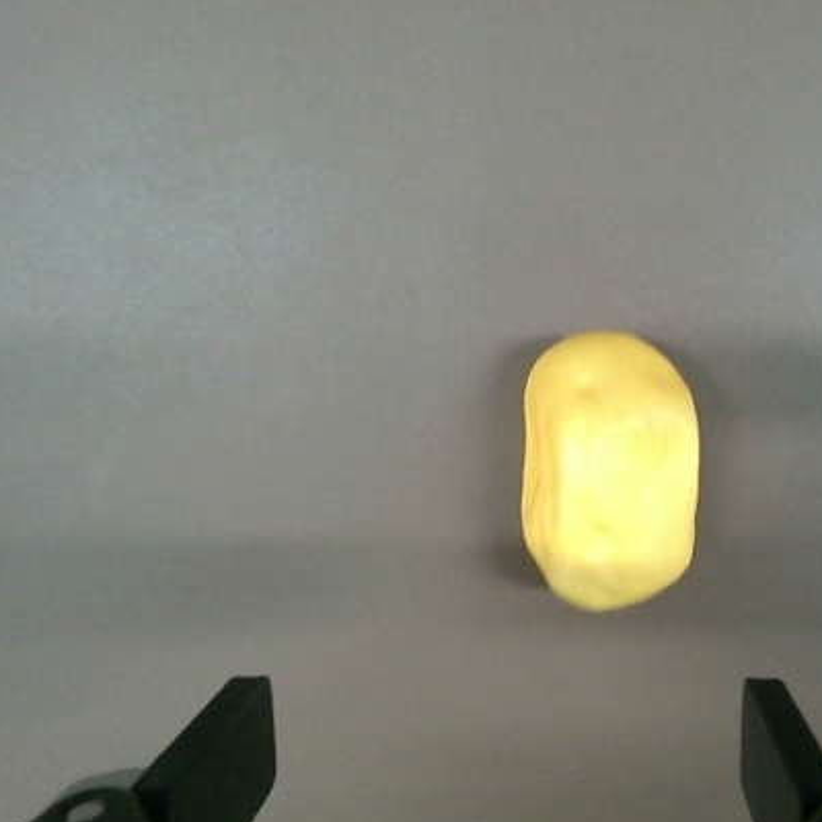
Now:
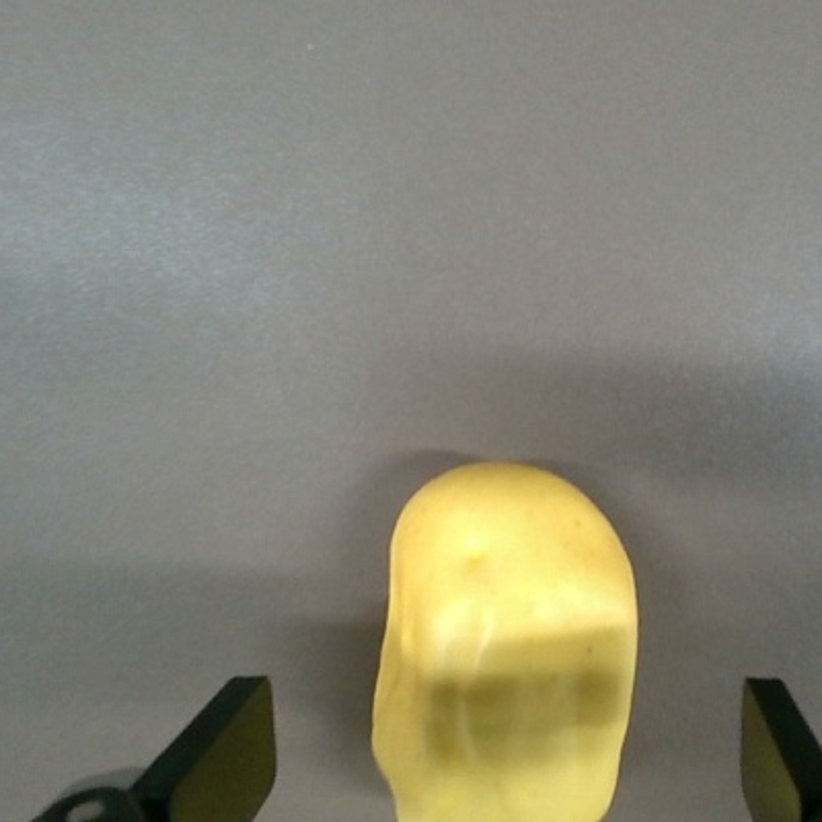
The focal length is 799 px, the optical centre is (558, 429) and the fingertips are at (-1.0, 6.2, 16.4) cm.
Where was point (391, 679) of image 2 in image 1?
[535, 480]
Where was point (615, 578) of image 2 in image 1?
[679, 398]
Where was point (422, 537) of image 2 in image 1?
[550, 379]
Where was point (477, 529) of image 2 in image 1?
[586, 369]
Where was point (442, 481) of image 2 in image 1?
[558, 345]
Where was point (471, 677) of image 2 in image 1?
[592, 464]
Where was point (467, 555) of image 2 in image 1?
[581, 386]
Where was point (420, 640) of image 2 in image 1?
[553, 446]
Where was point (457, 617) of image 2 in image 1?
[576, 426]
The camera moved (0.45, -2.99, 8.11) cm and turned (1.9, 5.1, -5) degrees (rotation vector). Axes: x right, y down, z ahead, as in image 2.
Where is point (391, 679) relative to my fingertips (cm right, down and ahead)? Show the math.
Match in image 1: (535, 480)
Lens distortion: small
With the camera's turn undone = (535, 480) rotated by (-1.9, -5.1, 5) degrees = (458, 502)
Shift in y = 502 - 679 = -177 px
Pixels from centre = 502 - 429 = 73 px
Depth = (focal length · move down - pixels from centre · move ahead) / shift = (799 · (-2.99) - 73 · 8.11) / (-177) = (-2389.01 - 592.03) / (-177) = -2981.04 / (-177) = 16.8 cm
Right of the camera = (x - centre x) · depth / focal length = (391 - 558) · 16.8 / 799 = -3.5 cm
Down from the camera = (y - centre y) · depth / focal length = (679 - 429) · 16.8 / 799 = 5.3 cm
From the fingertips = (right, down, depth) - fingertips = (-3.5, 5.3, 16.8) - (-1.0, 6.2, 16.4) = (-2.5, -0.9, 0.4) cm
If I closed now, would that point be between the fingertips? maybe
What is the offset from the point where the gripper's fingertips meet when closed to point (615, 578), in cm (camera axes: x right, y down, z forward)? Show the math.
Match in image 1: (679, 398)
Lens distortion: small
With the camera's turn undone = (679, 398) rotated by (-1.9, -5.1, 5) degrees = (608, 432)
Shift in y = 432 - 578 = -146 px
Pixels from centre = 432 - 429 = 3 px
Depth = (focal length · move down - pixels from centre · move ahead) / shift = (799 · (-2.99) - 3 · 8.11) / (-146) = (-2389.01 - 24.33) / (-146) = -2413.34 / (-146) = 16.5 cm
Right of the camera = (x - centre x) · depth / focal length = (615 - 558) · 16.5 / 799 = 1.2 cm
Down from the camera = (y - centre y) · depth / focal length = (578 - 429) · 16.5 / 799 = 3.1 cm
From the fingertips = (right, down, depth) - fingertips = (1.2, 3.1, 16.5) - (-1.0, 6.2, 16.4) = (2.2, -3.1, 0.1) cm
If I closed now, would that point be between the fingertips? no
